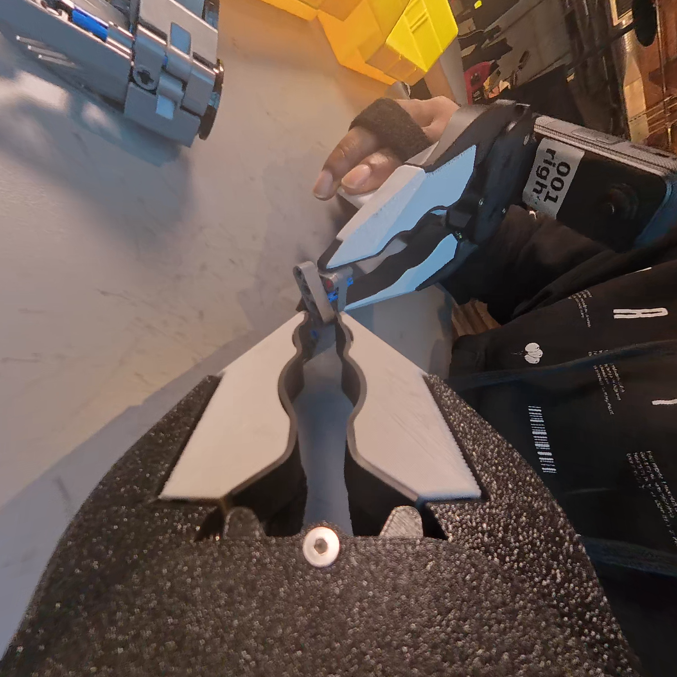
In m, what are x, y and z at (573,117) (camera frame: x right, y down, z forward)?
(0.785, -0.741, 1.102)

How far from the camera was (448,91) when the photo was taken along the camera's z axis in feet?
1.851

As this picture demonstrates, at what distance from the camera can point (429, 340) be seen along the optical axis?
330 mm

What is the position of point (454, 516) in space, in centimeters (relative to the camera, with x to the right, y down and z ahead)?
(2.2, 3.4, 6.0)

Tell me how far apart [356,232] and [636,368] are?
242 millimetres

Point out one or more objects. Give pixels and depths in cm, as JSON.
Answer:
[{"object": "pale grey counter", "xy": [76, 276], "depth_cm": 10.2}, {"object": "larger grey brick-built model", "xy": [149, 53], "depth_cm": 10.4}, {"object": "grey perforated beam", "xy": [312, 293], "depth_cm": 14.2}]

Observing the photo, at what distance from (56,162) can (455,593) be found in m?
0.163

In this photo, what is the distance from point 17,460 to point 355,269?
193 millimetres

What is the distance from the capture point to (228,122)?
183 mm

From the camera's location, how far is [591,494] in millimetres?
208

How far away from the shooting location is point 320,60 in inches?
12.31

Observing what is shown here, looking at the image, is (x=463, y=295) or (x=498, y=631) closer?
(x=498, y=631)

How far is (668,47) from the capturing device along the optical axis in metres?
4.464

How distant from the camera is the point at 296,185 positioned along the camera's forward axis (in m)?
0.220

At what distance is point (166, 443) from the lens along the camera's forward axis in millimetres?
72

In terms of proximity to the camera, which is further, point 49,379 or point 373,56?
point 373,56

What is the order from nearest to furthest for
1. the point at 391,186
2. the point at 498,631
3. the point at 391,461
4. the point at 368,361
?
the point at 498,631 → the point at 391,461 → the point at 368,361 → the point at 391,186

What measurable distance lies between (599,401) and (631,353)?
0.043 meters
